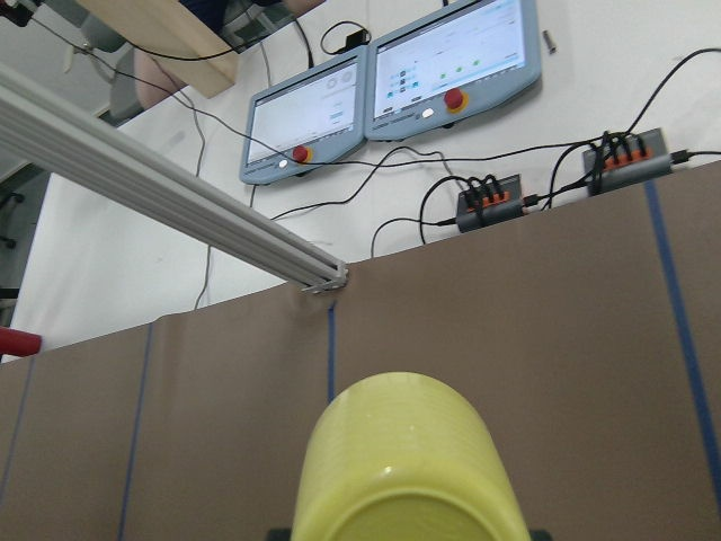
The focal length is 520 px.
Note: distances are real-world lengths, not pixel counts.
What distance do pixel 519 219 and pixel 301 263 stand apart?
26.4 cm

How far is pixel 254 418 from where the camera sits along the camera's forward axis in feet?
2.38

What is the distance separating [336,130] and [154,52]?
1.672 feet

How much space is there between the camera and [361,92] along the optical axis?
3.057 ft

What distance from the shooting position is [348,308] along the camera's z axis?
0.70 metres

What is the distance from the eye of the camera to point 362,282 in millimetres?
697

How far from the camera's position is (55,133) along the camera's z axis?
410 mm

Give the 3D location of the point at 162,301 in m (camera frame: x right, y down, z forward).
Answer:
(-0.423, 0.069, 1.107)

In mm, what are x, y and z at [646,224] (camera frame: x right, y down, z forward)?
(287, -44, 525)

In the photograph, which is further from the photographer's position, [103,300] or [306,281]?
[103,300]

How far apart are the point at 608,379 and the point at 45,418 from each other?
1015mm

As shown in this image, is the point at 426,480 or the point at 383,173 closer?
the point at 426,480

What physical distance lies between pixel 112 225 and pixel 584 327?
3.911 ft

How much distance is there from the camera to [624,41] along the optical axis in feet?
2.35

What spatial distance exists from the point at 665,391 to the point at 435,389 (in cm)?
41.2

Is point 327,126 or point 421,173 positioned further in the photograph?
point 327,126

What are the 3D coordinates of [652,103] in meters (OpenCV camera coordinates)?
(0.372, -0.212, 0.665)

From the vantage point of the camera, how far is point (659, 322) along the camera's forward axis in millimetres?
490

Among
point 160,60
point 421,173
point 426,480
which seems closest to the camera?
point 426,480

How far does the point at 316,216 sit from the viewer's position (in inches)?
37.05

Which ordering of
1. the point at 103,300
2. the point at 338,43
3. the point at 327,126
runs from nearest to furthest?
1. the point at 327,126
2. the point at 338,43
3. the point at 103,300

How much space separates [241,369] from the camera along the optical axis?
0.77 metres

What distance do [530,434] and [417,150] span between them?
49.8 cm
